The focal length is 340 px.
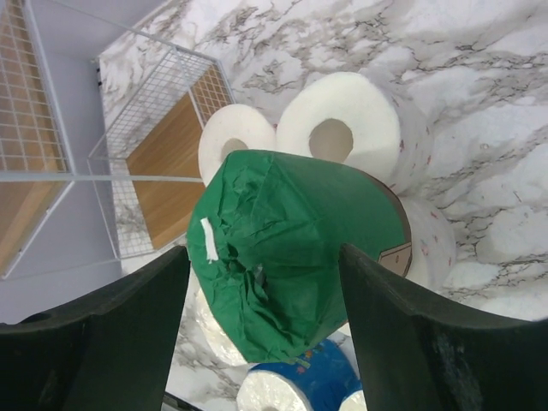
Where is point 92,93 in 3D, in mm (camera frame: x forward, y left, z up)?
(747, 414, 255)

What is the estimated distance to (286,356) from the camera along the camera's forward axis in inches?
6.67

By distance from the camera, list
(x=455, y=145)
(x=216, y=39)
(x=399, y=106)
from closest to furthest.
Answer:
(x=399, y=106)
(x=455, y=145)
(x=216, y=39)

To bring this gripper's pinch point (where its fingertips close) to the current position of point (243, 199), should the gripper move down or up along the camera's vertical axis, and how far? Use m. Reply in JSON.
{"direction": "up", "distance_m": 0.023}

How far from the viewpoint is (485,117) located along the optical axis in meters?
0.302

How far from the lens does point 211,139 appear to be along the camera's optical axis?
0.355 m

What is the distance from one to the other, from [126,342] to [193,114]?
0.482m

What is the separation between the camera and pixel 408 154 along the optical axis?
25.9 cm

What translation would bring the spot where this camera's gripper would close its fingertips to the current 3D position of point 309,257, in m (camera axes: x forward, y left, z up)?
(0.007, -0.021, -0.003)

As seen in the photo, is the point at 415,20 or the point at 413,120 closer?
the point at 413,120

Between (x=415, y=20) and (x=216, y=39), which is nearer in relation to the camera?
(x=415, y=20)

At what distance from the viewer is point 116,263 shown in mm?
776

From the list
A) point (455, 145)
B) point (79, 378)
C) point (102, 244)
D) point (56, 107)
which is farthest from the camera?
point (102, 244)

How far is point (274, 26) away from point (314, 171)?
32.8 cm

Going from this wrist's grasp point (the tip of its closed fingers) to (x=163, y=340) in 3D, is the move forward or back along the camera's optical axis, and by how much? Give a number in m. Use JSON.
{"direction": "back", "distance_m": 0.038}

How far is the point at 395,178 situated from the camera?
260mm

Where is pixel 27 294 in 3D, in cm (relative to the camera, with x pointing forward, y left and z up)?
(63.9, 47.8, -16.9)

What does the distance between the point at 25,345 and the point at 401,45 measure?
0.381m

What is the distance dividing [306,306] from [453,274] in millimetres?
238

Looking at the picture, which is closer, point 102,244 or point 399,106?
point 399,106

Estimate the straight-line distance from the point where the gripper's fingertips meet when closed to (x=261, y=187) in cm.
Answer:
3.3

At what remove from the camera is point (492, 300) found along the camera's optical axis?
0.312 m

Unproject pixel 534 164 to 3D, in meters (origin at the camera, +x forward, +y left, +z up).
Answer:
(0.284, -0.221, 0.036)

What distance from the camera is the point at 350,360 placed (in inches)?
16.17

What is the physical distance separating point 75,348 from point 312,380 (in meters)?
0.341

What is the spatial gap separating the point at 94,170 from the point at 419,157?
0.698 m

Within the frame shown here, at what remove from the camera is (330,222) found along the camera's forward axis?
16.1 centimetres
